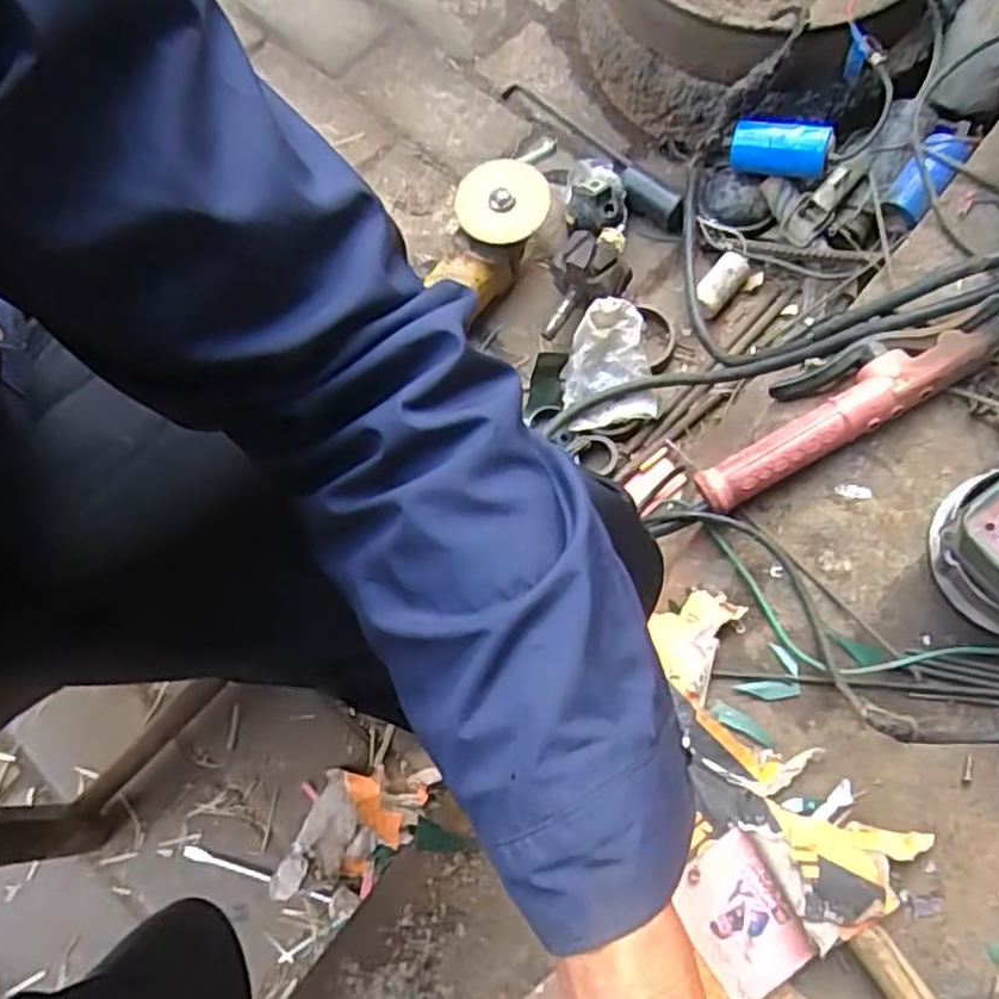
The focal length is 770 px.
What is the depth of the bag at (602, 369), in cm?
79.7
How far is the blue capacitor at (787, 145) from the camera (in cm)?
82.4
